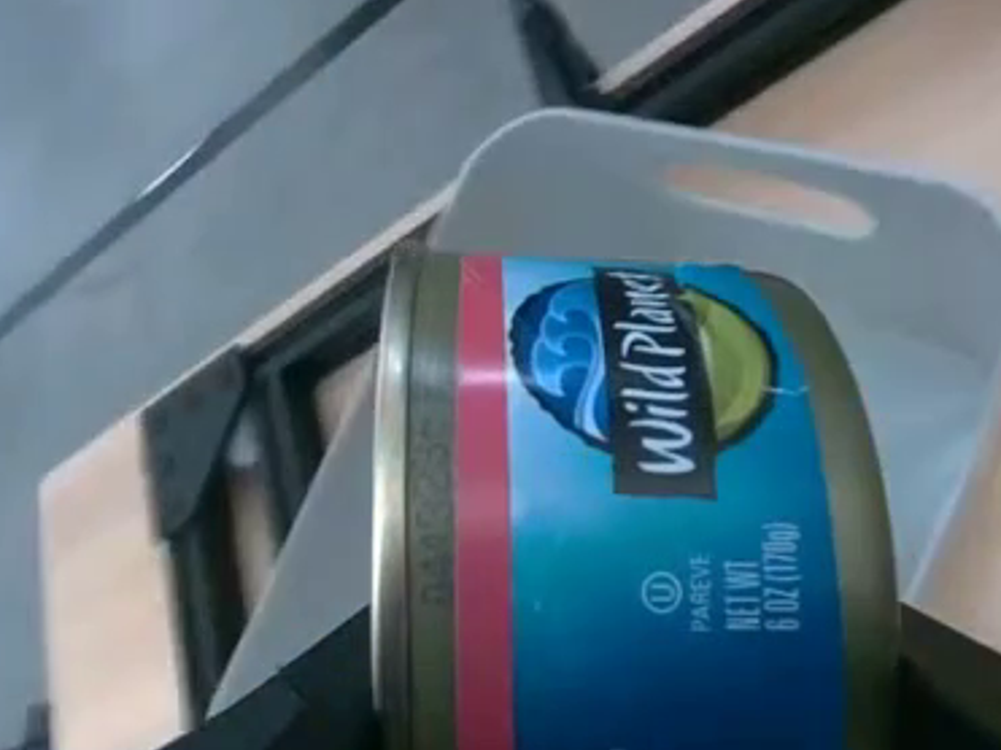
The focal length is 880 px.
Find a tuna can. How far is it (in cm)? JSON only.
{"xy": [638, 600], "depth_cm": 7.2}
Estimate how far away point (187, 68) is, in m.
2.059
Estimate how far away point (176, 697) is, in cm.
34.4
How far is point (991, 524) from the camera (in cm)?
22.3
